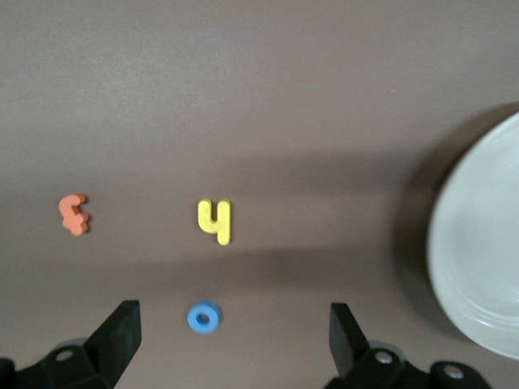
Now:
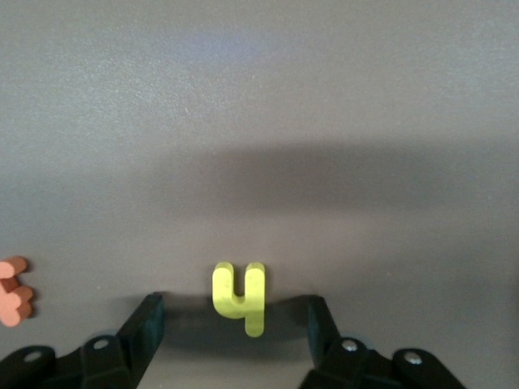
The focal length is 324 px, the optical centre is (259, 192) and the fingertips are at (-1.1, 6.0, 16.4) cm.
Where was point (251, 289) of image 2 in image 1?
[221, 214]
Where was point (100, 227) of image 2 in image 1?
[130, 177]
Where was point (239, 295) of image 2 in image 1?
[214, 219]
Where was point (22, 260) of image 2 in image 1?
[83, 196]
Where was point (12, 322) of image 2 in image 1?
[77, 233]
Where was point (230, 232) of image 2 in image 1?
[209, 180]
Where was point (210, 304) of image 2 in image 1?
[197, 224]
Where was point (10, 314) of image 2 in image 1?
[76, 227]
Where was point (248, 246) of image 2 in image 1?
[220, 190]
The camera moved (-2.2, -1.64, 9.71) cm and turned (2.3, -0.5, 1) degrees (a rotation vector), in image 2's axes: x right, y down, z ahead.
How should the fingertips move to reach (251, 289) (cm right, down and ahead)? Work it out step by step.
Same point in image 1: (221, 214)
Lens distortion: small
With the camera's turn undone = (221, 214) rotated by (-2.3, 0.5, -1) degrees = (224, 228)
Parallax in y = 228 - 289 = -61 px
Pixels from centre = 228 - 192 = 36 px
Depth = (focal length * move down - pixels from centre * move ahead) / parallax = (324 * (-1.64) - 36 * 9.71) / (-61) = (-531.36 - 349.56) / (-61) = -880.92 / (-61) = 14.4 cm
Right of the camera = (x - centre x) * depth / focal length = (251 - 259) * 14.4 / 324 = -0.4 cm
Down from the camera = (y - centre y) * depth / focal length = (289 - 192) * 14.4 / 324 = 4.3 cm
Offset = (right, down, depth) - fingertips = (-0.4, 4.3, 14.4) - (-1.1, 6.0, 16.4) = (0.7, -1.7, -2.0) cm
Between the fingers? no
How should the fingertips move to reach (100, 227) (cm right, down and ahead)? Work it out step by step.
Same point in image 1: (130, 177)
Lens distortion: small
With the camera's turn undone = (130, 177) rotated by (-2.3, 0.5, -1) degrees = (133, 192)
Parallax in y = 192 - 227 = -35 px
Pixels from centre = 192 - 192 = 0 px
Depth = (focal length * move down - pixels from centre * move ahead) / parallax = (324 * (-1.64) - 0 * 9.71) / (-35) = (-531.36 - 0) / (-35) = -531.36 / (-35) = 15.2 cm
Right of the camera = (x - centre x) * depth / focal length = (100 - 259) * 15.2 / 324 = -7.5 cm
Down from the camera = (y - centre y) * depth / focal length = (227 - 192) * 15.2 / 324 = 1.6 cm
Offset = (right, down, depth) - fingertips = (-7.5, 1.6, 15.2) - (-1.1, 6.0, 16.4) = (-6.4, -4.4, -1.2) cm
Between the fingers? no
